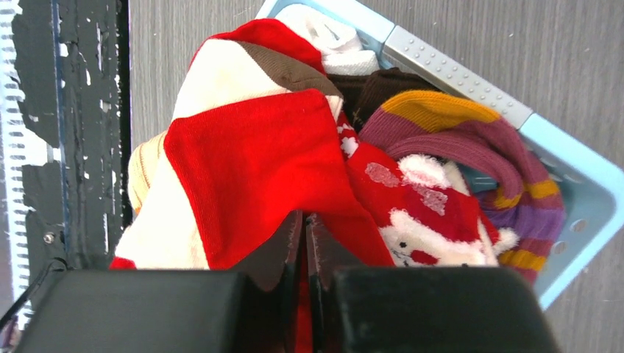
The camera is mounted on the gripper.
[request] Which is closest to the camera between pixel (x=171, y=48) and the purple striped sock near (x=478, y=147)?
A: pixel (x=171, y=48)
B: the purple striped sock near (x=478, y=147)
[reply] B
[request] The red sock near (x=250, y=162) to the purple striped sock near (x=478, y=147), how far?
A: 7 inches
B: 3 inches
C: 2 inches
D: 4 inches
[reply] D
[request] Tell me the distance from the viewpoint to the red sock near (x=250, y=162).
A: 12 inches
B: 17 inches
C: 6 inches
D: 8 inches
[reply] C
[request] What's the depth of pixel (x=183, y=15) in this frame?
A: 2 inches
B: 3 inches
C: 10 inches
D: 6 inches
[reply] C
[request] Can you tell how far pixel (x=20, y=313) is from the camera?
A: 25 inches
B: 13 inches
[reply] B
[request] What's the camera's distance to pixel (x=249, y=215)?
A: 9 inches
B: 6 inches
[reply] B
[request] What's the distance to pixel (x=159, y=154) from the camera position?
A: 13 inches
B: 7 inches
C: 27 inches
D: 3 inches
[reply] B
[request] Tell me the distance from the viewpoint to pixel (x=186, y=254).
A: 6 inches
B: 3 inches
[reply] A
